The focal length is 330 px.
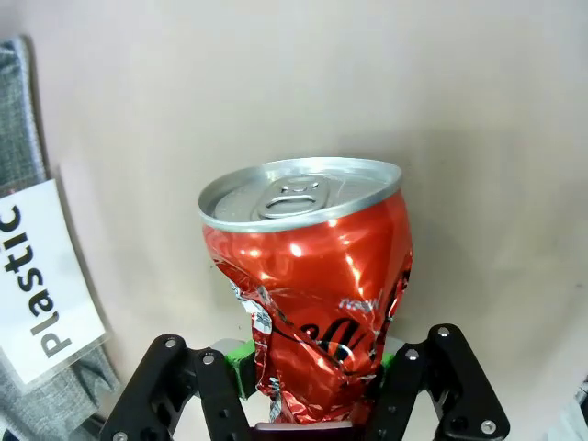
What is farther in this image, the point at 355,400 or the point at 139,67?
the point at 139,67

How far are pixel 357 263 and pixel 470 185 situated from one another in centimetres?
6.4

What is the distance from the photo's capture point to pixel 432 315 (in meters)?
0.140

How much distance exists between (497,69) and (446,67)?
0.020 m

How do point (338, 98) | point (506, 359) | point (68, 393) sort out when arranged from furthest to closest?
point (68, 393) > point (506, 359) > point (338, 98)

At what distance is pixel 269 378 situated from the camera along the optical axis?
0.353 feet

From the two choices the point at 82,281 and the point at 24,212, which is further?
the point at 82,281

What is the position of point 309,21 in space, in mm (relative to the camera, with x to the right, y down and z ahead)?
(5, -74, 105)

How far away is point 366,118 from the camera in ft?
0.376

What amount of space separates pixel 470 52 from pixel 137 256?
182mm

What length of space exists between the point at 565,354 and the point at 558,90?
13.7 centimetres

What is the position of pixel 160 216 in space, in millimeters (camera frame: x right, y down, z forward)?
(-65, -6, 154)

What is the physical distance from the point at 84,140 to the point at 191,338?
0.418 feet

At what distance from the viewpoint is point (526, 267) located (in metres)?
0.120

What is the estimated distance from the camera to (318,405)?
10.0 centimetres

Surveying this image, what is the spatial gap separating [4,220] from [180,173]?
0.352 feet

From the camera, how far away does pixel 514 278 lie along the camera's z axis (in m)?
0.124

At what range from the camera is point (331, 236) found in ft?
0.276

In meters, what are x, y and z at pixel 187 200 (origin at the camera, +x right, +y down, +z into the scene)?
(-0.048, -0.012, 0.147)

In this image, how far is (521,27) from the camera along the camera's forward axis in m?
0.085

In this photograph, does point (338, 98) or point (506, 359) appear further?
point (506, 359)

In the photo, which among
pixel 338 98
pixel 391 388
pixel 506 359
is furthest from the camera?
pixel 506 359

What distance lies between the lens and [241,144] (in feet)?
0.427
